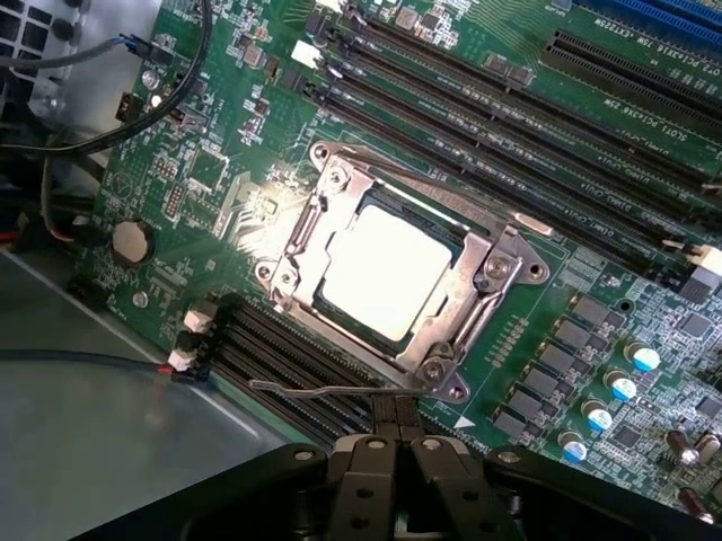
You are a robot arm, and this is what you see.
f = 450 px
What depth would a depth sensor at the camera report for the cpu @ (377, 273) (m)? Number only. 0.169
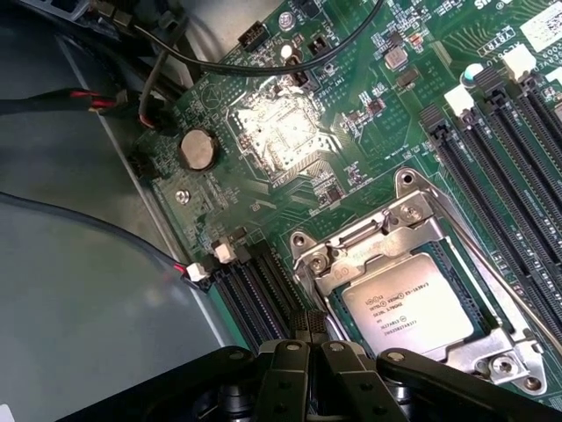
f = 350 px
What depth would a depth sensor at the camera report for the surface at (201, 83) (m)? Number only. 0.173
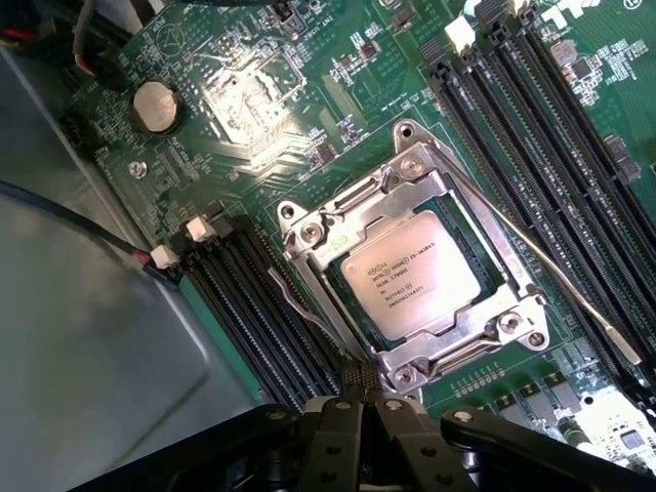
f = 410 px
What depth would a depth sensor at the camera report for the coin battery @ (156, 107) (m)? Number only. 0.161
